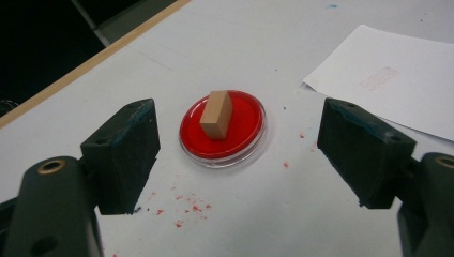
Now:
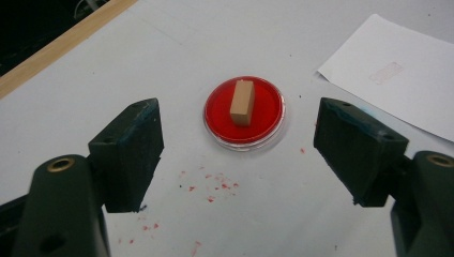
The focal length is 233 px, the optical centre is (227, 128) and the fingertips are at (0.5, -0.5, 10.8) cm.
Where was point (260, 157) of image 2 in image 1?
[238, 175]
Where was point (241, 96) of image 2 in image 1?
[213, 105]
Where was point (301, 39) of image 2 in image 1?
[286, 53]
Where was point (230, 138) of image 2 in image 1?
[204, 153]
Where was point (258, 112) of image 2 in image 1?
[235, 125]
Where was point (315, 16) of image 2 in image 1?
[301, 33]
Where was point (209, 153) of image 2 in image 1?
[183, 172]
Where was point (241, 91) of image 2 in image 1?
[214, 100]
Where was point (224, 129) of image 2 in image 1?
[198, 144]
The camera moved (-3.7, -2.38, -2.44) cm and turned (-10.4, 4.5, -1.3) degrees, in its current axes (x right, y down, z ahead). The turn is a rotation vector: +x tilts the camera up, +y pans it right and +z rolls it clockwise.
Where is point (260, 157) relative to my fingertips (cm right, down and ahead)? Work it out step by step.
Same point in image 1: (238, 175)
Lens distortion: small
Corrected for the turn = (238, 175) rotated by (10.4, -4.5, 1.3) degrees = (219, 132)
Parallax in x = 219 - 260 = -41 px
Pixels from centre = 219 - 227 = -8 px
Depth = (focal length * move right - pixels from centre * move ahead) / parallax = (233 * (-3.7) - (-8) * (-2.44)) / (-41) = (-862.1 - 19.52) / (-41) = -881.62 / (-41) = 21.5 cm
Right of the camera = (x - centre x) * depth / focal length = (260 - 227) * 21.5 / 233 = 3.0 cm
Down from the camera = (y - centre y) * depth / focal length = (157 - 128) * 21.5 / 233 = 2.7 cm
From the fingertips = (right, down, depth) - fingertips = (3.0, 2.7, 21.5) - (0.5, -0.5, 10.8) = (2.5, 3.2, 10.7) cm
Is that point where the fingertips would close? no
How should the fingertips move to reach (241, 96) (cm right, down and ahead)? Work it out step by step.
Same point in image 1: (213, 105)
Lens distortion: small
Corrected for the turn = (213, 105) rotated by (10.4, -4.5, 1.3) degrees = (195, 60)
Parallax in x = 195 - 241 = -46 px
Pixels from centre = 195 - 227 = -32 px
Depth = (focal length * move right - pixels from centre * move ahead) / parallax = (233 * (-3.7) - (-32) * (-2.44)) / (-46) = (-862.1 - 78.08) / (-46) = -940.18 / (-46) = 20.4 cm
Right of the camera = (x - centre x) * depth / focal length = (241 - 227) * 20.4 / 233 = 1.2 cm
Down from the camera = (y - centre y) * depth / focal length = (96 - 128) * 20.4 / 233 = -2.8 cm
From the fingertips = (right, down, depth) - fingertips = (1.2, -2.8, 20.4) - (0.5, -0.5, 10.8) = (0.7, -2.3, 9.6) cm
Is that point where the fingertips would close? no
